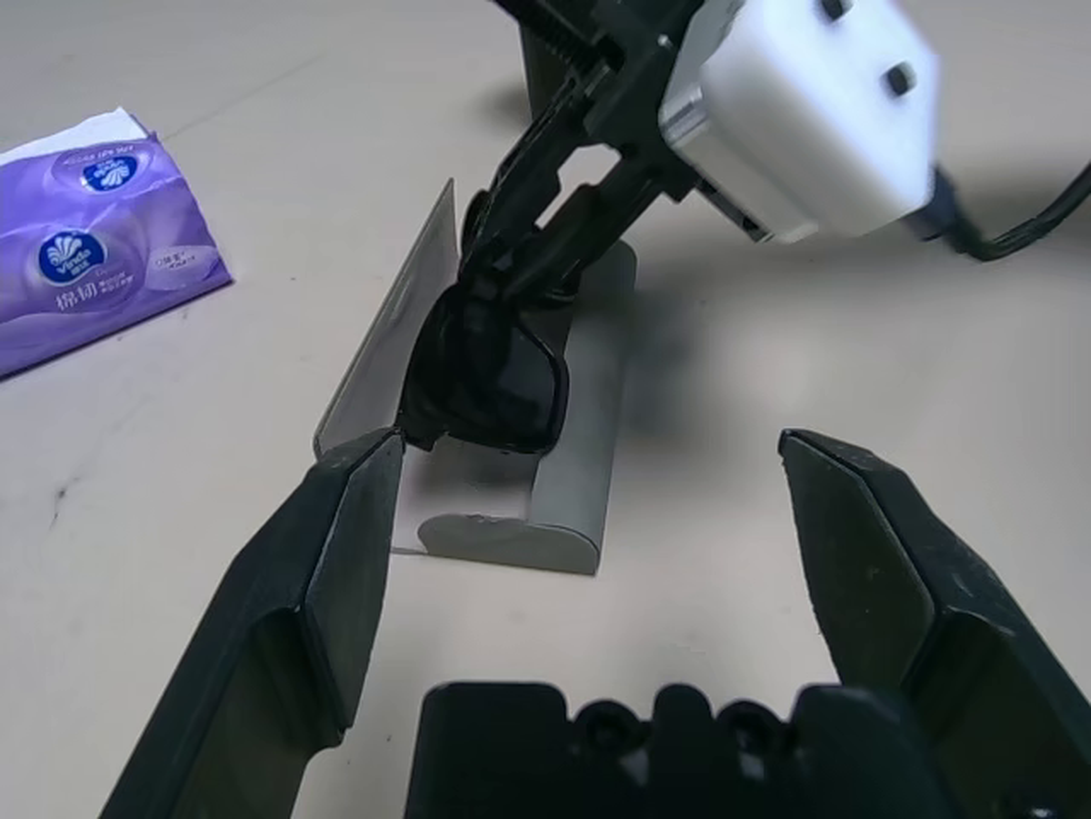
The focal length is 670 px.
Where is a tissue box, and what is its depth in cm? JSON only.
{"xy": [108, 246], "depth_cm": 29.2}
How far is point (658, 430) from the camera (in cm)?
24.7
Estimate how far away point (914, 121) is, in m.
0.123
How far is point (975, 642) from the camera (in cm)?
7.6
